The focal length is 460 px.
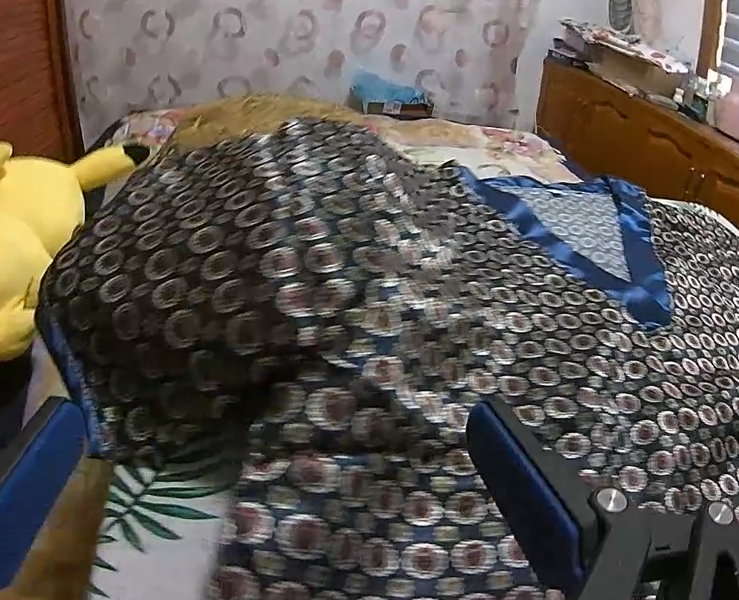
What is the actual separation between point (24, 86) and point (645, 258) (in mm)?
1141

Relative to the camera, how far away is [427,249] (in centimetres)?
25.5

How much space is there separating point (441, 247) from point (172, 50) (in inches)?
77.39

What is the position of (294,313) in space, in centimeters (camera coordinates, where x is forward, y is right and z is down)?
(17.0, -2.8, 0.5)

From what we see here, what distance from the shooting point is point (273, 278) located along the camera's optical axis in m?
0.175

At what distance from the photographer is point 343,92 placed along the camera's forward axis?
196.9 cm

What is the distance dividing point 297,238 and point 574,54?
2.276m

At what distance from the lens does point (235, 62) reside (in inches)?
69.77

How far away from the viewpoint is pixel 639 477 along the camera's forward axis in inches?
7.17

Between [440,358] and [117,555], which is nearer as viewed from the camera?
[117,555]

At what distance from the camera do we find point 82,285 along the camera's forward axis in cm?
17.5

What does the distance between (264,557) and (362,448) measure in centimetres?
5.6

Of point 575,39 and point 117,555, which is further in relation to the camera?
point 575,39

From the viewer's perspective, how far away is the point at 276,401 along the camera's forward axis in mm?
169

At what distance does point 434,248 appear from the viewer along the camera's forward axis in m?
0.266

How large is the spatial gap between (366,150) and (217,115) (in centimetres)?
14.2

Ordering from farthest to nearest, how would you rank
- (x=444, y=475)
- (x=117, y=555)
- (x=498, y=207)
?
1. (x=498, y=207)
2. (x=444, y=475)
3. (x=117, y=555)

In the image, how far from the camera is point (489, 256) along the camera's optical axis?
304mm

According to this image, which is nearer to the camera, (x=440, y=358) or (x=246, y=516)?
(x=246, y=516)

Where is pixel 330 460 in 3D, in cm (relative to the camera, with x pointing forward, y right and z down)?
(16.8, -1.3, 6.2)

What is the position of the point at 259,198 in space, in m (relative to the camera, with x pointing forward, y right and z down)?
(0.207, -0.051, -0.048)

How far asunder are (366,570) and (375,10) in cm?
213.8

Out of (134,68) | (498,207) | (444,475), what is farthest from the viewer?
(134,68)
